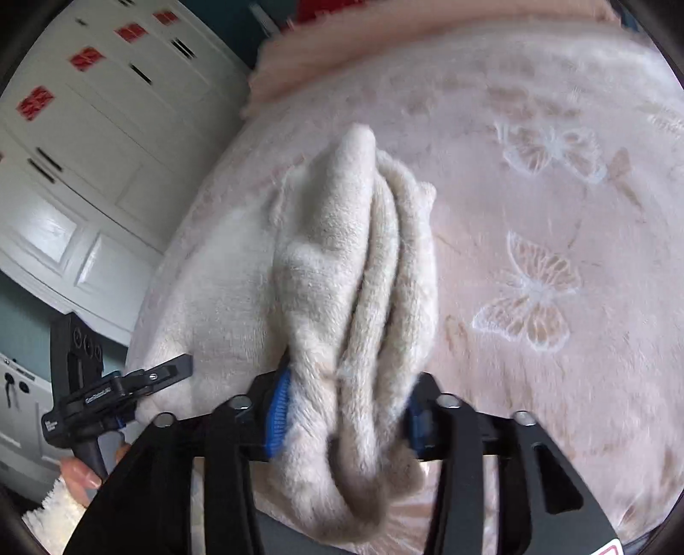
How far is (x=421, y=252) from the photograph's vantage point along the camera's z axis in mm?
113

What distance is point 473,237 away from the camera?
0.159 metres

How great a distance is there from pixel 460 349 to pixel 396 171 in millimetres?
104

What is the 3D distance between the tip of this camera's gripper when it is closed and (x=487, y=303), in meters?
0.086

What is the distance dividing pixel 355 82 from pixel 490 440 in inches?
25.24

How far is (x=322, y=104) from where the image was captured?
0.471m

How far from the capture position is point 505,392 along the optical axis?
0.355 ft

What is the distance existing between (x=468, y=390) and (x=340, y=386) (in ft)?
0.239

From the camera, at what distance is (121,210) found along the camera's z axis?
816mm

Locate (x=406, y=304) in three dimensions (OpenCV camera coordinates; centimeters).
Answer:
(2.5, 0.7, 10.2)

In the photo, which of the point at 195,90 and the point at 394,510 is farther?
the point at 195,90

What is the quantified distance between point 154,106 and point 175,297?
58.50 inches

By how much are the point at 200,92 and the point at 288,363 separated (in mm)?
1834

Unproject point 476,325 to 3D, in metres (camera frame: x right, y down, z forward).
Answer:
(0.074, 0.022, 0.133)

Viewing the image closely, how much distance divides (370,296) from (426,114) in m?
0.274

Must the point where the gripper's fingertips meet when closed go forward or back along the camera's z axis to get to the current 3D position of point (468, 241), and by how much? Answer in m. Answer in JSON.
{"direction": "forward", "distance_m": 0.030}

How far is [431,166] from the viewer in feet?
0.686

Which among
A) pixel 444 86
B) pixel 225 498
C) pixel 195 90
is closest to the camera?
pixel 225 498

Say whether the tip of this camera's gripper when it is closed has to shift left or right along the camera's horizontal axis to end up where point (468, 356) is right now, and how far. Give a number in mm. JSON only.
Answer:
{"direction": "right", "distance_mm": 66}

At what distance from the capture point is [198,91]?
111.8 cm

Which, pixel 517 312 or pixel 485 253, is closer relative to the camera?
pixel 517 312

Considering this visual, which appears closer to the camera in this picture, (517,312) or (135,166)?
(517,312)

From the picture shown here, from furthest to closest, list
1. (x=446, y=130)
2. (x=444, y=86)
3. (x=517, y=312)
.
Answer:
(x=444, y=86) > (x=446, y=130) > (x=517, y=312)

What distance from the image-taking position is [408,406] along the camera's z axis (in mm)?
81

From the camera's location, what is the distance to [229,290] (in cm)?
16.4

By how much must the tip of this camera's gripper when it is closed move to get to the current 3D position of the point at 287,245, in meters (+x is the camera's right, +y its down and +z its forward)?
(-0.031, -0.058, 0.009)

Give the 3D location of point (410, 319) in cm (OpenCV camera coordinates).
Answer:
(2.6, 1.3, 9.8)
